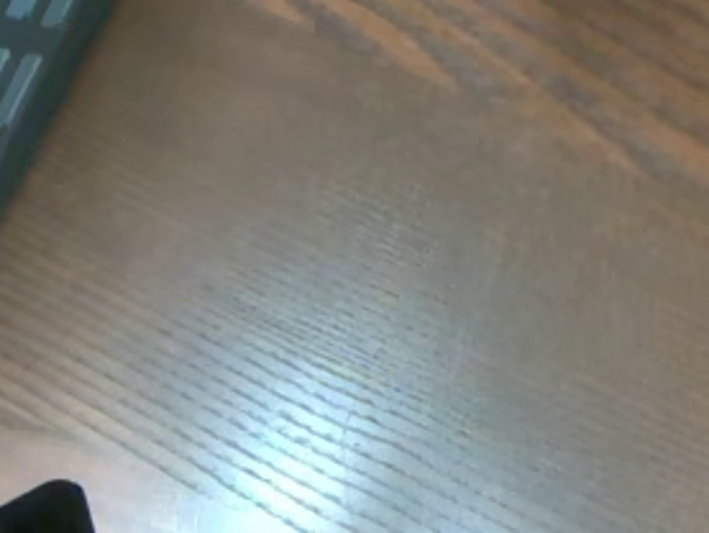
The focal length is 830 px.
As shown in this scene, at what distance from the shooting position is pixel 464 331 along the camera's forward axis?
31.6 centimetres

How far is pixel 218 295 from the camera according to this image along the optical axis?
1.087 ft

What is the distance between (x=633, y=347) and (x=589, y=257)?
0.125ft

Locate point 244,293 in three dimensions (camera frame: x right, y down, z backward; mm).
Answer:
(-41, 10, -330)

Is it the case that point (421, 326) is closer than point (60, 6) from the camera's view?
No

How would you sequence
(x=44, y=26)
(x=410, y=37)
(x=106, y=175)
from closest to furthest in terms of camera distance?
(x=44, y=26)
(x=410, y=37)
(x=106, y=175)

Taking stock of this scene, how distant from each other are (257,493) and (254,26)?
0.587ft

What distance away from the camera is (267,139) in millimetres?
323

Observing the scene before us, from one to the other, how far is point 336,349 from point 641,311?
11.7 cm

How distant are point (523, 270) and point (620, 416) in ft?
0.220

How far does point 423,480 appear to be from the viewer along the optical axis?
32.3cm

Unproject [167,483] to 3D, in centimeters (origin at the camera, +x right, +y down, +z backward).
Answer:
(-7.1, 8.4, -34.1)

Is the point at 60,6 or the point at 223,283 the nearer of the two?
the point at 60,6

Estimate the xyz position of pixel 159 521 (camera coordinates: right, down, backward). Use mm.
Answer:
(-74, 99, -343)

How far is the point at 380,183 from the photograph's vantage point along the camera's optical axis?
1.038 feet

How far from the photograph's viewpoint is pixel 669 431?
30.5cm

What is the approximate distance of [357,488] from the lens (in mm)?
328

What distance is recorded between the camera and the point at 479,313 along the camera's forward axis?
31.4 centimetres

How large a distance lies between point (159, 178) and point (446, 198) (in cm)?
11.0

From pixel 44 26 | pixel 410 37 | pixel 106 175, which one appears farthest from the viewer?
pixel 106 175

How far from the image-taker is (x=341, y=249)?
321 millimetres

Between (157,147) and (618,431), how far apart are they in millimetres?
207

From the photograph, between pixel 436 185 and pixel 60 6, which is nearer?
pixel 60 6
